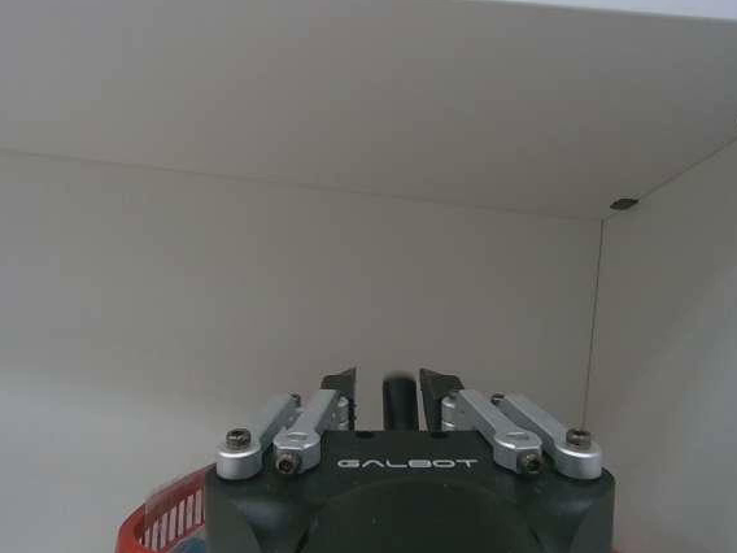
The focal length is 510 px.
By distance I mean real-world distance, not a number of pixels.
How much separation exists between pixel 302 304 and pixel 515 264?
160 millimetres

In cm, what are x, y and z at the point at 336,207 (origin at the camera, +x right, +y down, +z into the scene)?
(-2.4, -5.3, 38.4)

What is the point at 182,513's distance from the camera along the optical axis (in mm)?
292

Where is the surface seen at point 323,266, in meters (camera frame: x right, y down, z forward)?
(-0.034, -0.007, 0.382)

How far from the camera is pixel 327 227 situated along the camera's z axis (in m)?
0.384

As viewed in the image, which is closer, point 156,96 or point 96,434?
point 156,96

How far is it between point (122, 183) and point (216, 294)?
119 millimetres

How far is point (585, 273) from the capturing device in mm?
364

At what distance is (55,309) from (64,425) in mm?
91

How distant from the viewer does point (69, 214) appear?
0.404 m

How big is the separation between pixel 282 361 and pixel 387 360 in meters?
0.079

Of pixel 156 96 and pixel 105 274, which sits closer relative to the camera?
pixel 156 96

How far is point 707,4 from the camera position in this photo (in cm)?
14.5

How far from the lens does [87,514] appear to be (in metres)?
0.381

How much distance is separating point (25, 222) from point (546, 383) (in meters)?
0.427

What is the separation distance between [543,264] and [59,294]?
37.5 cm

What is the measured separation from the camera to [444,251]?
37.5 cm

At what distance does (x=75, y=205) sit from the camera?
40.4 cm

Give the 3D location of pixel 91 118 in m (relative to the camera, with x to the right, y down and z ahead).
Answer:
(-0.171, -0.098, 0.308)

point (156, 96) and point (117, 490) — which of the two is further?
point (117, 490)

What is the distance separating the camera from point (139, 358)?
0.388 metres
